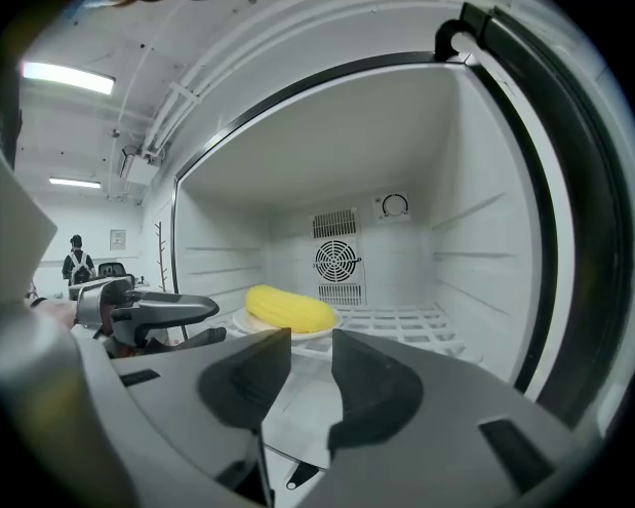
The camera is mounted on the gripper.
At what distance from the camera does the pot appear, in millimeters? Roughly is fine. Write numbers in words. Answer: not in this picture
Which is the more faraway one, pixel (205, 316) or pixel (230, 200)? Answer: pixel (230, 200)
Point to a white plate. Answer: (324, 333)
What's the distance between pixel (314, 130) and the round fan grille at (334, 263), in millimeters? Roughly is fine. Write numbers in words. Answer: two hundred twenty-seven millimetres
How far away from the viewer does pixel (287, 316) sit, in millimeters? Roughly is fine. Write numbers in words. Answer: one hundred sixty-nine millimetres
